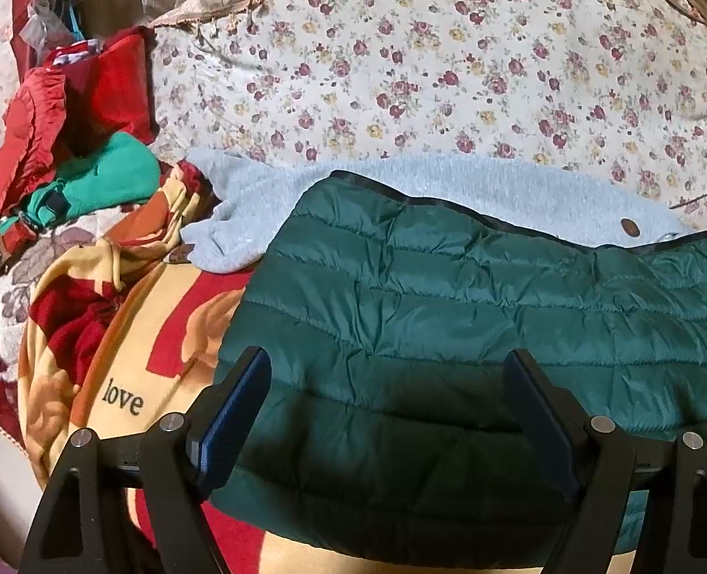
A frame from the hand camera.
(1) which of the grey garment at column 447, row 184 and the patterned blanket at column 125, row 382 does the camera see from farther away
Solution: The grey garment is further away.
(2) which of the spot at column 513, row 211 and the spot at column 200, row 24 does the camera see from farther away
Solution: The spot at column 200, row 24 is further away.
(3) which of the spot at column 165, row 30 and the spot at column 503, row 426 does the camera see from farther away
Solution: The spot at column 165, row 30 is further away.
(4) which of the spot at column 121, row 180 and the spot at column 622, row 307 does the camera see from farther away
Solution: The spot at column 121, row 180 is further away.
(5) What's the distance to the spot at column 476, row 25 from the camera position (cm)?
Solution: Roughly 41.6 centimetres from the viewpoint.
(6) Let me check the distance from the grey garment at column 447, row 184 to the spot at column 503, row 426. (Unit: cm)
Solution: About 38.2 centimetres, straight-line.
